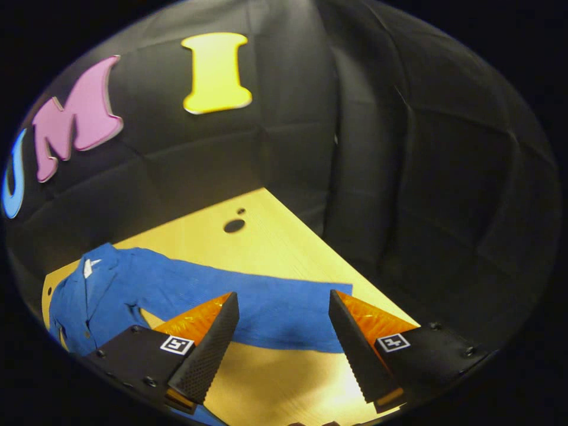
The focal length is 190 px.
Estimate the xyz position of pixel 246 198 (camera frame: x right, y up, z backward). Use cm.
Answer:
(-10.9, 4.8, -54.2)

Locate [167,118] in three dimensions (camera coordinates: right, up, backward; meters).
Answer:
(-0.263, 0.246, -0.317)

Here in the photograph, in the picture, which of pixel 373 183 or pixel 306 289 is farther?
pixel 373 183

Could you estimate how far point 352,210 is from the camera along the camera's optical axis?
64.2 cm

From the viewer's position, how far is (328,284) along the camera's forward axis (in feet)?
0.825

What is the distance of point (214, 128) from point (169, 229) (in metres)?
0.323

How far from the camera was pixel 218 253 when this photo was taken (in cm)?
35.0

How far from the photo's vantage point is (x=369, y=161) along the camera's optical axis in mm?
513

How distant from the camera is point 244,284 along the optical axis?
0.272 metres

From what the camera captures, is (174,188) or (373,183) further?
(373,183)

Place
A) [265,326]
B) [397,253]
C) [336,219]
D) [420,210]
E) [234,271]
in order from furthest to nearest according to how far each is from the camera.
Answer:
[336,219] > [397,253] > [420,210] > [234,271] > [265,326]

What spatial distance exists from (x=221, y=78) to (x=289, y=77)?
188 mm

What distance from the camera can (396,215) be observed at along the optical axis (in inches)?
19.86

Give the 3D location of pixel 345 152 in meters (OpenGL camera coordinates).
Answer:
(0.198, 0.221, -0.557)

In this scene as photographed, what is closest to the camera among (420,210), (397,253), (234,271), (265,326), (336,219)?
(265,326)

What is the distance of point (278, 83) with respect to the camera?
0.394m

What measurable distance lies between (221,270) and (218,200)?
0.291 metres

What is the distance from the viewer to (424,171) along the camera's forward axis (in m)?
0.374

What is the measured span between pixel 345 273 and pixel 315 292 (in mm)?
60

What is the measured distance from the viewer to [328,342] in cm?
17.3

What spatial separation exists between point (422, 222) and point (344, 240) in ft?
1.170

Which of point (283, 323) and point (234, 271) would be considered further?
point (234, 271)

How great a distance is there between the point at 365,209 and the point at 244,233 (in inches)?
16.43
